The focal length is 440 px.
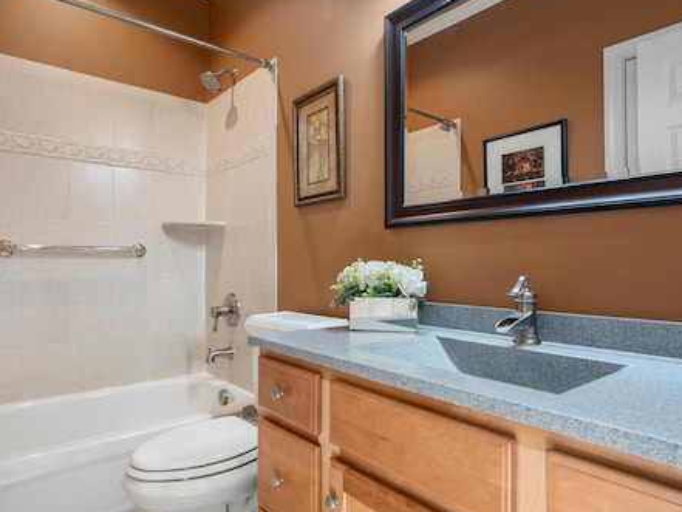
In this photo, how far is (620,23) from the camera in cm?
101

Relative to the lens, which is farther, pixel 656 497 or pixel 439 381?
pixel 439 381

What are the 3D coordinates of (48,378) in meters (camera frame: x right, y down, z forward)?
(-1.46, 0.61, 2.13)

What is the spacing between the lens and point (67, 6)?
2165 mm

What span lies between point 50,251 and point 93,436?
96 centimetres

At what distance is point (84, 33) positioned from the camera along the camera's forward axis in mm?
2229

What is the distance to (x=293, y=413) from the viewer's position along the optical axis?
1.05 meters

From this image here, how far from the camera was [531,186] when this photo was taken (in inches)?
45.4

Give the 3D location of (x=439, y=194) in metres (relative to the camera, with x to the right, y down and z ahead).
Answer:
(0.31, -0.20, 1.37)

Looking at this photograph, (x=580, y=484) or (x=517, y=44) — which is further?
(x=517, y=44)

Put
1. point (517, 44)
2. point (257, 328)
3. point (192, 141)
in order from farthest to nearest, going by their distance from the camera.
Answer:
point (192, 141) → point (257, 328) → point (517, 44)

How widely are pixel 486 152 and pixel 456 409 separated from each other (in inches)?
31.3

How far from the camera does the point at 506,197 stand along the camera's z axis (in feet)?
3.95

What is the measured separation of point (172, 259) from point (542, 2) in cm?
218

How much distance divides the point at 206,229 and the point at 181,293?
407mm

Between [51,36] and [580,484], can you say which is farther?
[51,36]

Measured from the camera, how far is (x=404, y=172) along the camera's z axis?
1464 mm

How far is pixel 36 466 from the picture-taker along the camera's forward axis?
5.40ft

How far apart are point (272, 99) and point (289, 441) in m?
1.60

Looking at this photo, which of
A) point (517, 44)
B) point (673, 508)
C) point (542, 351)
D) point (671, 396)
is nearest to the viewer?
point (673, 508)

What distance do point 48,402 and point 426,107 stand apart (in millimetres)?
2179

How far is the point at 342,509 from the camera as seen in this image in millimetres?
917

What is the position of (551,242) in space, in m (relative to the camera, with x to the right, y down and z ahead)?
(0.52, -0.04, 1.12)
